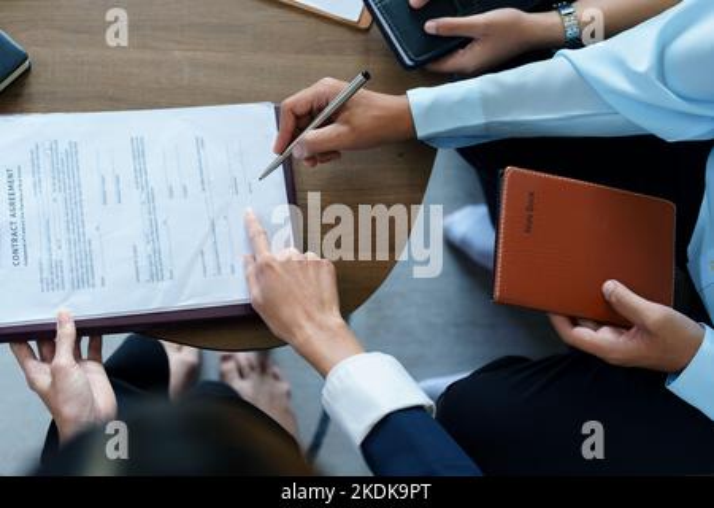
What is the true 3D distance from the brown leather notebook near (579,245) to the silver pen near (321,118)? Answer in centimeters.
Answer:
28.5 cm
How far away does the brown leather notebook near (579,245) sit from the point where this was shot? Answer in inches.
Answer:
44.5 in
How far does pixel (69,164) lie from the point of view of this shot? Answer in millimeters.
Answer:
1105 mm
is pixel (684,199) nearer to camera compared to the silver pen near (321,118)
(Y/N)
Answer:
N
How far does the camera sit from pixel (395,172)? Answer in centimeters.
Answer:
116.8 cm
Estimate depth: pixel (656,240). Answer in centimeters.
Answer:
117.8 cm
